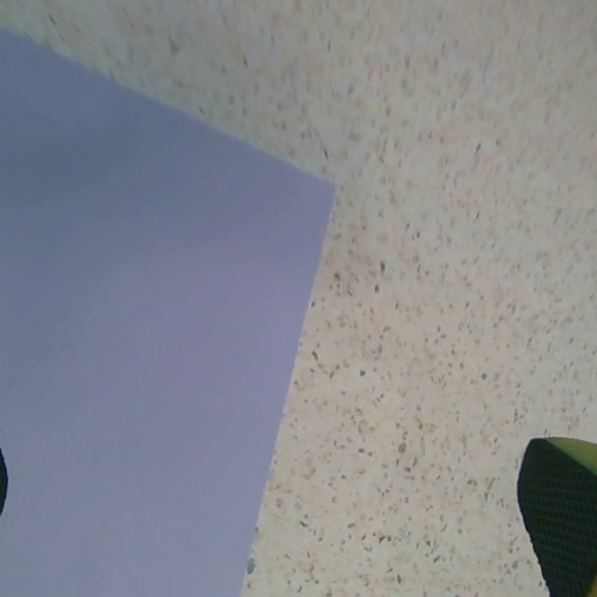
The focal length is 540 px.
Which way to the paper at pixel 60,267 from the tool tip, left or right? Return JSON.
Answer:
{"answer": "left"}
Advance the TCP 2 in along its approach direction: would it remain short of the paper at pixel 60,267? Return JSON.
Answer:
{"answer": true}
